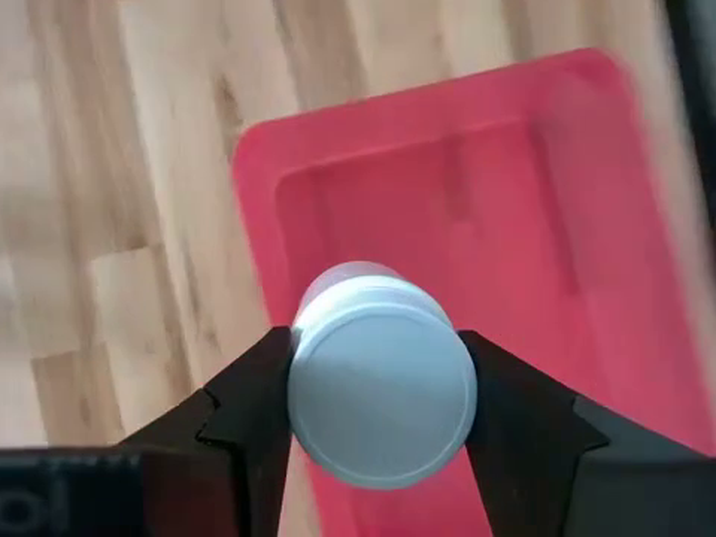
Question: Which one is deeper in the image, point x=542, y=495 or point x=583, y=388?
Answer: point x=583, y=388

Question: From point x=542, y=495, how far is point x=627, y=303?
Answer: roughly 25.2 centimeters

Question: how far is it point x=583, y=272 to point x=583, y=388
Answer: roughly 6.8 centimeters

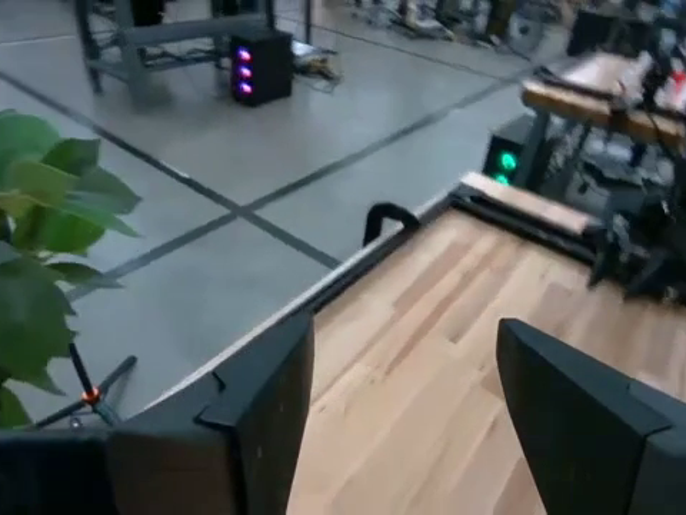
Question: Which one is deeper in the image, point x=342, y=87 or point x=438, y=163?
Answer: point x=342, y=87

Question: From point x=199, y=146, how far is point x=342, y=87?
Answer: roughly 165.4 centimeters

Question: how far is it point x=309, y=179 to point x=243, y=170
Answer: roughly 39.4 centimeters

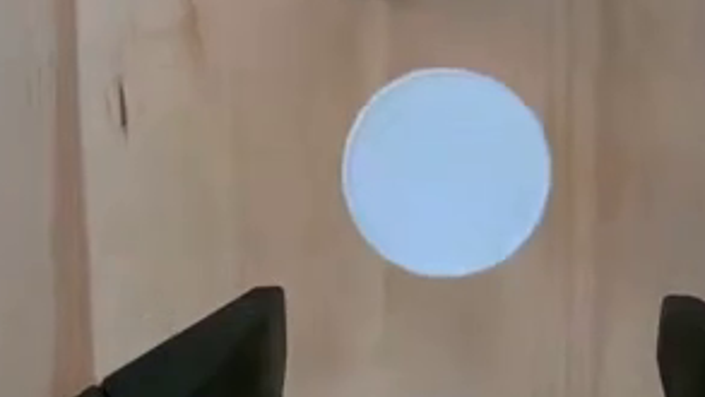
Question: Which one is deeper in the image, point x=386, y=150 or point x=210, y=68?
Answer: point x=210, y=68

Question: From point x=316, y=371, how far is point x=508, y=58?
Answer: roughly 11.0 centimeters

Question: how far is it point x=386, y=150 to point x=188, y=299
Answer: roughly 10.0 centimeters

